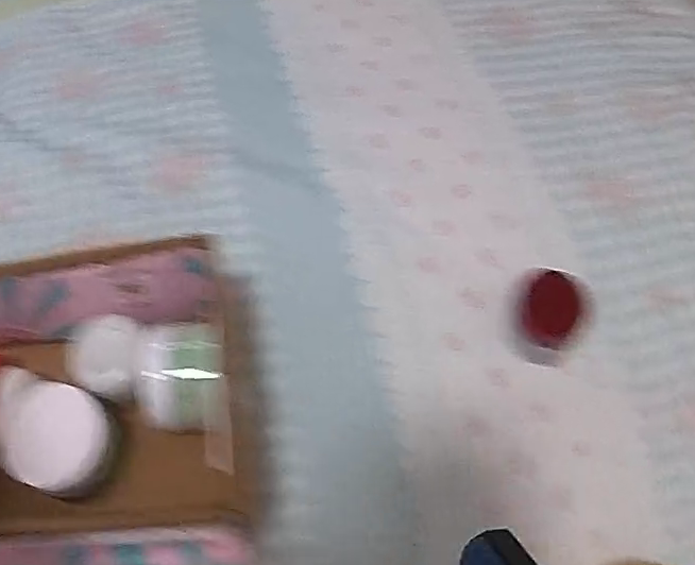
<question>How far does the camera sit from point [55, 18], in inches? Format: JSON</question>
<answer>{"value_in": 24.2}</answer>
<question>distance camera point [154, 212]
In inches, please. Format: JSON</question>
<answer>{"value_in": 19.2}</answer>
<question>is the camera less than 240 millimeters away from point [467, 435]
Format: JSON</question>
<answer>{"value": false}</answer>
